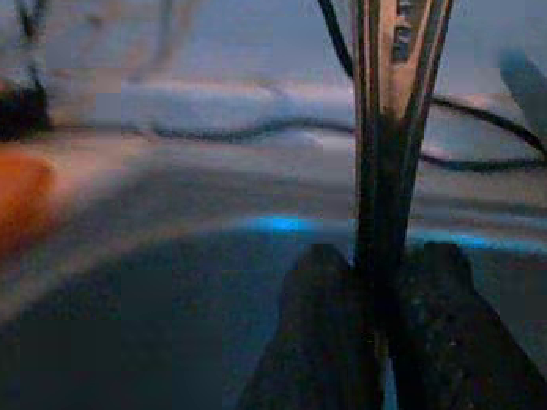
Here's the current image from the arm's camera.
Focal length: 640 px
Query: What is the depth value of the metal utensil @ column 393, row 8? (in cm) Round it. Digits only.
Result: 9
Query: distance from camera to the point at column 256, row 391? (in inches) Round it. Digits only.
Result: 3
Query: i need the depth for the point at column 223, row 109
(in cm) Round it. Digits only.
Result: 44
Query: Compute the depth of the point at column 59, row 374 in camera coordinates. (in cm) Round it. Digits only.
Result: 30
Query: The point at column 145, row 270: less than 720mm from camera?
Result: yes
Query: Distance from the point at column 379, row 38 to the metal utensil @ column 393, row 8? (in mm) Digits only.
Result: 4
